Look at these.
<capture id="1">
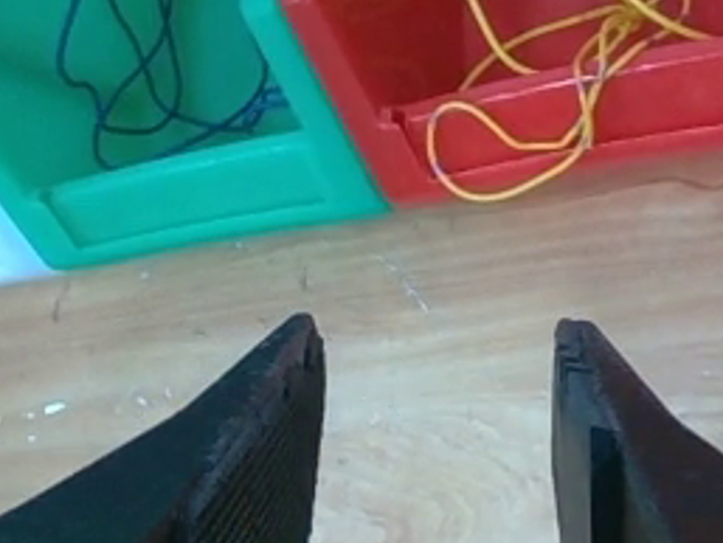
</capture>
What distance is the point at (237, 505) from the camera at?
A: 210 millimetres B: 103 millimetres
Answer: B
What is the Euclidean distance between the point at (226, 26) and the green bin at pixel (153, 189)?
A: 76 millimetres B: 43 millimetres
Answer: A
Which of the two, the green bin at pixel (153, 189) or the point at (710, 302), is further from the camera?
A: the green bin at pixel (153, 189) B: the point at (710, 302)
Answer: A
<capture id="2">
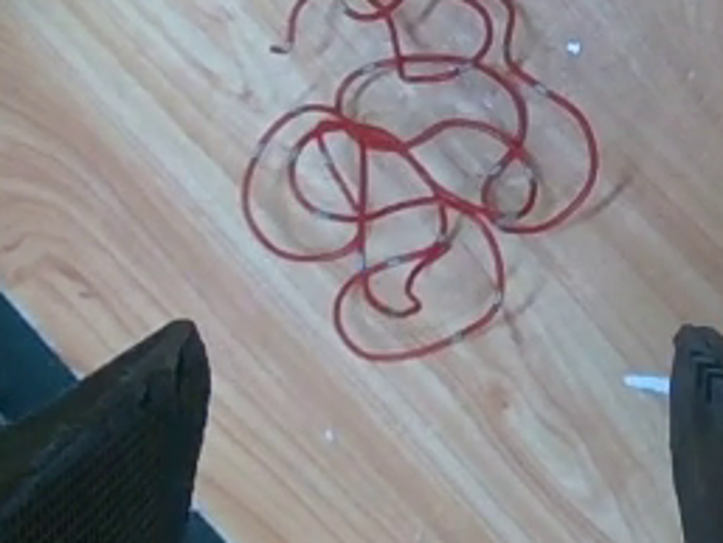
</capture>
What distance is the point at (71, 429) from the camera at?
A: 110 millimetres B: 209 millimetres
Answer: A
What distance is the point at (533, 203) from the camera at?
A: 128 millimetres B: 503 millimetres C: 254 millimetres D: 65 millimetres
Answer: C
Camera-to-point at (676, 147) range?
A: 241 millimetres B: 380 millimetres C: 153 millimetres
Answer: A
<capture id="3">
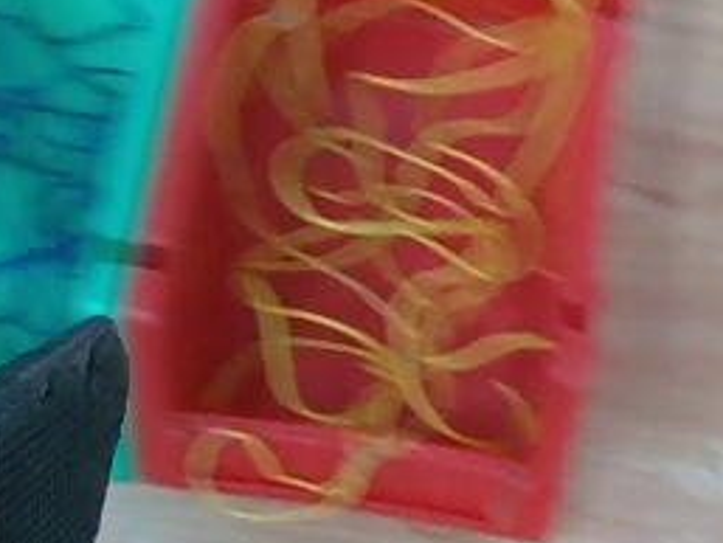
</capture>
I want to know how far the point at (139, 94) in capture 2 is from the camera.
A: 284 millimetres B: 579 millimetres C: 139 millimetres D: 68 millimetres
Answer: A
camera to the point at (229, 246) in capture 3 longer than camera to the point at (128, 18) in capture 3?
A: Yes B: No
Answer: B
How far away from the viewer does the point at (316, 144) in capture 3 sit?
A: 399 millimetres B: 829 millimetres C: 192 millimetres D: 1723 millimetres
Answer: A
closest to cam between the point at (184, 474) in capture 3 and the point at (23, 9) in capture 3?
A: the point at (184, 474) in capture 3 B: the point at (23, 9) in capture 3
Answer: A
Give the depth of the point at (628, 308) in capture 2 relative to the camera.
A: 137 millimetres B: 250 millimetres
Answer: B
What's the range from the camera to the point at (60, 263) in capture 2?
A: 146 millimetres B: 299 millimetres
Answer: B
